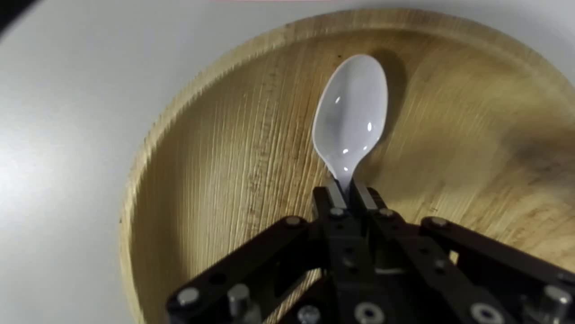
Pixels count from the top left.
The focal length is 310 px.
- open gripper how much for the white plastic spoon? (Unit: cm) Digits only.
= 3.6
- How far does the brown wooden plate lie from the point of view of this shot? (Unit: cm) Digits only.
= 17.2
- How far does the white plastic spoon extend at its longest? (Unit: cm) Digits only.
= 5.6
